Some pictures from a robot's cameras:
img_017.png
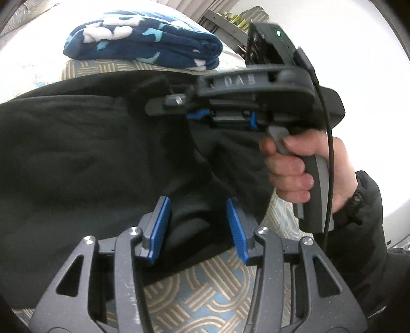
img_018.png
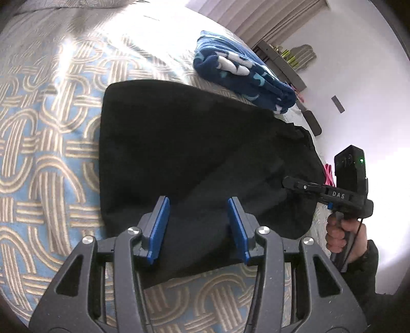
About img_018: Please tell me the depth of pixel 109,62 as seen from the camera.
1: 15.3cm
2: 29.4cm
1
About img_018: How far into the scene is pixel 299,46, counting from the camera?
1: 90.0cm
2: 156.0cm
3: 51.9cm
2
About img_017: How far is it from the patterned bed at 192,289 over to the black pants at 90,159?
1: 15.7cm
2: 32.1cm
1
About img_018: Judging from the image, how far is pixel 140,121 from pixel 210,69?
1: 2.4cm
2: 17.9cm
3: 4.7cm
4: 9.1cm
2
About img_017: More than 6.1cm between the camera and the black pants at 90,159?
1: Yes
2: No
1
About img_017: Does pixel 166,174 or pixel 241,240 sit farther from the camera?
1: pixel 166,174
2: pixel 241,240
1
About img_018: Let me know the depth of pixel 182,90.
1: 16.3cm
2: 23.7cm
1
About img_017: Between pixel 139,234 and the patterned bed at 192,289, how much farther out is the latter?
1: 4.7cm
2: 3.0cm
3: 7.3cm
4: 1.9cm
1
